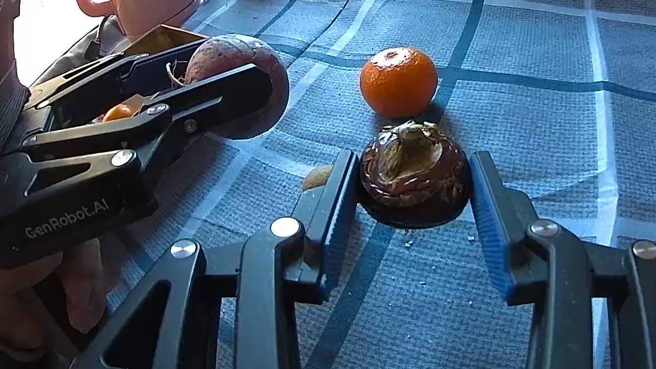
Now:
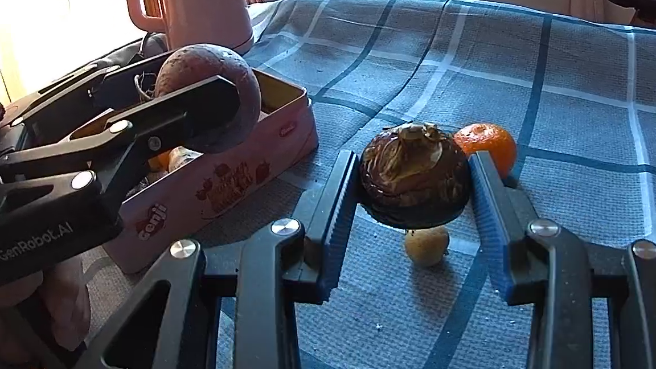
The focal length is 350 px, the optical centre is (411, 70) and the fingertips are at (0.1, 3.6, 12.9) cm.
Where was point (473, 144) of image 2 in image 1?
[381, 72]
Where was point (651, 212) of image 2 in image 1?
[607, 141]
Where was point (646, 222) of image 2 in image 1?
[600, 154]
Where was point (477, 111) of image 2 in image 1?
[406, 35]
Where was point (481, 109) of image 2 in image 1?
[411, 32]
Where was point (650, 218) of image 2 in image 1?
[606, 148]
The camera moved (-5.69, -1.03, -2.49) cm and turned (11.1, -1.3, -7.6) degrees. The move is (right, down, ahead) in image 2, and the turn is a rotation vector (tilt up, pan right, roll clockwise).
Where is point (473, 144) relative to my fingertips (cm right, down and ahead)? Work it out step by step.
Same point in image 1: (381, 72)
Lens distortion: small
Corrected for the turn = (381, 72) rotated by (-11.1, 1.3, 7.6) degrees = (384, 137)
Disparity in x = 384 - 473 = -89 px
Pixels from centre = 384 - 411 = -27 px
Depth = (focal length · move right - pixels from centre · move ahead) / disparity = (350 · (-5.69) - (-27) · (-2.49)) / (-89) = (-1991.5 - 67.23) / (-89) = -2058.73 / (-89) = 23.1 cm
Right of the camera ≈ 4.2 cm
Down from the camera ≈ 5.0 cm
From the fingertips = (right, down, depth) - fingertips = (4.2, 5.0, 23.1) - (0.1, 3.6, 12.9) = (4.1, 1.4, 10.2) cm
If I closed now, would that point be between the fingertips? no
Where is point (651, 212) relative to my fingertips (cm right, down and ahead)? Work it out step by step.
Same point in image 1: (607, 141)
Lens distortion: too large to triangulate
Depth ≈ 18.1 cm
Right of the camera ≈ 16.2 cm
Down from the camera ≈ 9.6 cm
From the fingertips = (right, down, depth) - fingertips = (16.2, 9.6, 18.1) - (0.1, 3.6, 12.9) = (16.1, 6.0, 5.2) cm
If I closed now, would that point be between the fingertips? no
